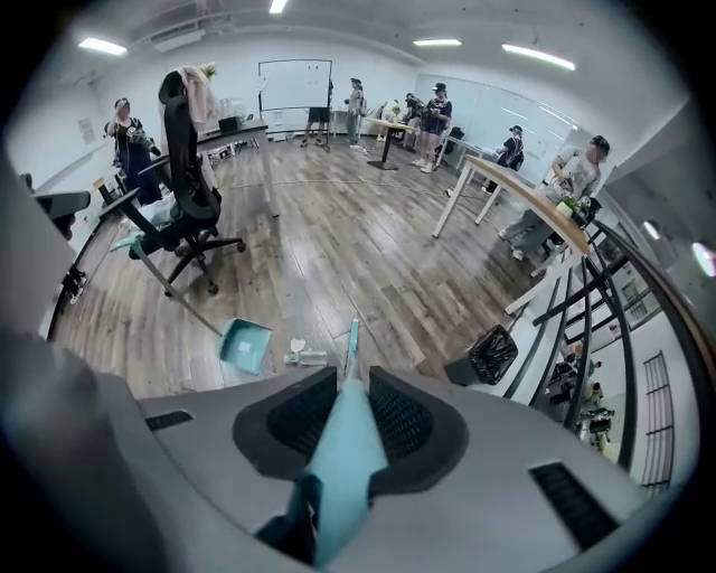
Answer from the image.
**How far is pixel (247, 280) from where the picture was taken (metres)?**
0.989 metres

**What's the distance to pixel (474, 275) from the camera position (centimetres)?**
126.7 centimetres

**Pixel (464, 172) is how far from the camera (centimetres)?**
97.4 centimetres

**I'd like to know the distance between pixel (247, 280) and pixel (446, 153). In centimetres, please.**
503.2 centimetres

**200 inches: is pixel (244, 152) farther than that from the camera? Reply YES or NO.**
NO

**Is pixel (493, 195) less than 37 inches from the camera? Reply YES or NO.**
NO

